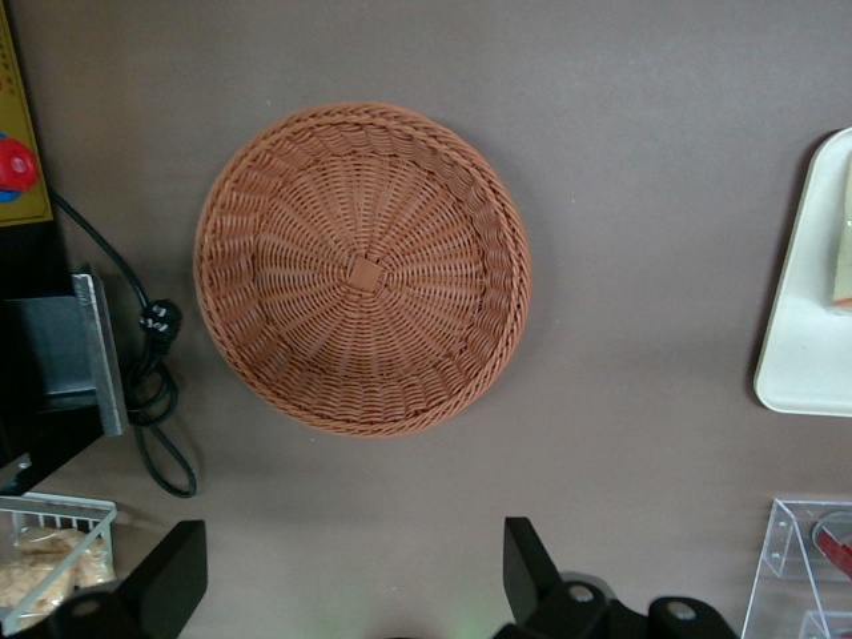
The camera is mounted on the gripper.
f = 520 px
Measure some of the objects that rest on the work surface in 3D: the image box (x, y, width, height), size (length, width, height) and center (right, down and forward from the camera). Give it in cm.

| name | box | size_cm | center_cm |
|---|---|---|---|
| brown wicker basket | [194, 103, 336, 334] | [27.3, 27.3, 6.1] | [-5.2, -3.9, 46.0] |

